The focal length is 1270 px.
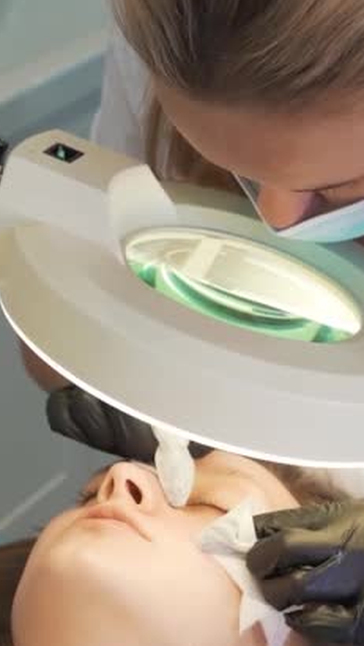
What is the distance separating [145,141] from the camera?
1278 millimetres

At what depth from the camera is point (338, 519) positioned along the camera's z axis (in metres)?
1.15

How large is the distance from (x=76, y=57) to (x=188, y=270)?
3.89 feet

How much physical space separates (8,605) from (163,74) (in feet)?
3.15

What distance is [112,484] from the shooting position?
140cm

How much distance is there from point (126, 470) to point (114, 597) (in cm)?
16

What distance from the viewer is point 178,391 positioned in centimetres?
74

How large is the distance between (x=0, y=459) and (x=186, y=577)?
1019 mm

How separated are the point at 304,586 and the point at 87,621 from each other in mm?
298

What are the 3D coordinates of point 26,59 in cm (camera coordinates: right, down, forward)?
(-28, -47, 229)

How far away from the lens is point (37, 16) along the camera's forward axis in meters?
2.34

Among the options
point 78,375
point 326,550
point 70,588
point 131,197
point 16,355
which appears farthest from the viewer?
point 16,355

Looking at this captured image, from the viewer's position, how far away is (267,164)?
0.85 meters

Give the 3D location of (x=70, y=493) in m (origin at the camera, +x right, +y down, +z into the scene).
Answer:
(-0.22, 0.34, 2.52)

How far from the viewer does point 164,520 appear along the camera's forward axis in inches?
53.6

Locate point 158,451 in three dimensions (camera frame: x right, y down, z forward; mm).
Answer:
(-23, 127, 1253)

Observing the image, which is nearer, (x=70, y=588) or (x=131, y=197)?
(x=131, y=197)

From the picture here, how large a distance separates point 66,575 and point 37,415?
1.01 m

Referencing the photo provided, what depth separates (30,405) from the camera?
229cm

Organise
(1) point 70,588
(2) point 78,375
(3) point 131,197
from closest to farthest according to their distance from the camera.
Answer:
(2) point 78,375 < (3) point 131,197 < (1) point 70,588

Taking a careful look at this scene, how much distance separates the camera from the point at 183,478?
1275 mm

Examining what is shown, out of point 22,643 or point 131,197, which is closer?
point 131,197

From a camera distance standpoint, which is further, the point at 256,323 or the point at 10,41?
the point at 10,41
